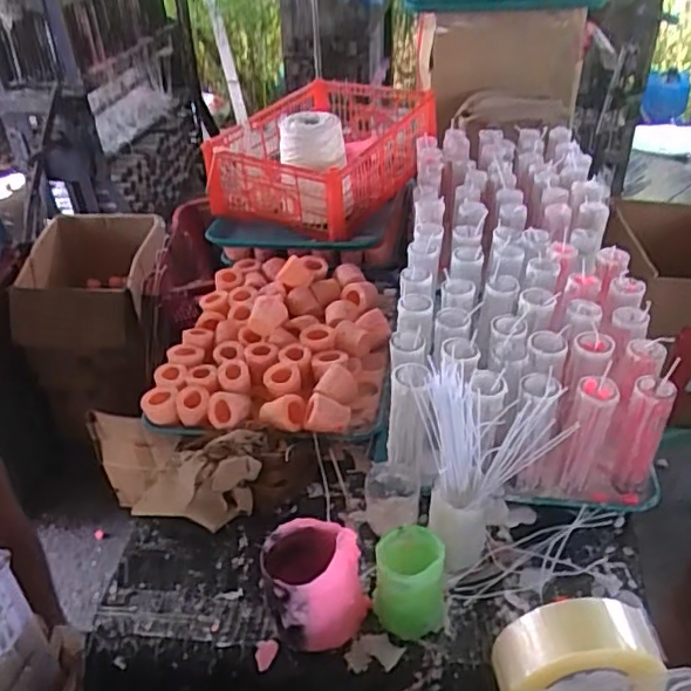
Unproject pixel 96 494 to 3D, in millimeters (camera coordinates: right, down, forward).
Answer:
(-603, 362, 1635)

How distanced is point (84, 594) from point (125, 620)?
34.89 inches

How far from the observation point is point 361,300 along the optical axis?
1101 millimetres

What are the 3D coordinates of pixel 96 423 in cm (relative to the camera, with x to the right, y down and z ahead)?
(-55.8, 17.5, 151.3)

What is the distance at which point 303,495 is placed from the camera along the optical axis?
32.65 inches

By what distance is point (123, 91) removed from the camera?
254.6cm

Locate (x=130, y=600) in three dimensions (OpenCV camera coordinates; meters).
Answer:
(-0.231, 0.274, 0.726)

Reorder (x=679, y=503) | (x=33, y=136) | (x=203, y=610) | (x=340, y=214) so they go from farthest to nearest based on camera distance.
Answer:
(x=33, y=136), (x=679, y=503), (x=340, y=214), (x=203, y=610)

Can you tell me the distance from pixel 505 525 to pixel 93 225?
141.4cm

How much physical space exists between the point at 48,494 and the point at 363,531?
44.60 inches

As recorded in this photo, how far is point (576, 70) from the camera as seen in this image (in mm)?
1644

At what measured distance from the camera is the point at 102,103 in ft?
8.294

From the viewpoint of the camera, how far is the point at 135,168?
2461mm

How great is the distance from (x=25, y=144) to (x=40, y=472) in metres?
1.108

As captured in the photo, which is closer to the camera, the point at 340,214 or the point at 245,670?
the point at 245,670

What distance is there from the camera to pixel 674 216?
5.026 ft

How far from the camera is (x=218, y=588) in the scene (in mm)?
732

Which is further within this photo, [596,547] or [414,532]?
[596,547]

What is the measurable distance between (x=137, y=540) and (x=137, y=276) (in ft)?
3.459

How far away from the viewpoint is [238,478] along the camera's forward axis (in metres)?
0.805

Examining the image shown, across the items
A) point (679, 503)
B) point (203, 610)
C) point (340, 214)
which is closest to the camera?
point (203, 610)

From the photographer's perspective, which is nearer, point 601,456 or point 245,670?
point 245,670

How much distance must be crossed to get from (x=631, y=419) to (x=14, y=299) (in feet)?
4.320
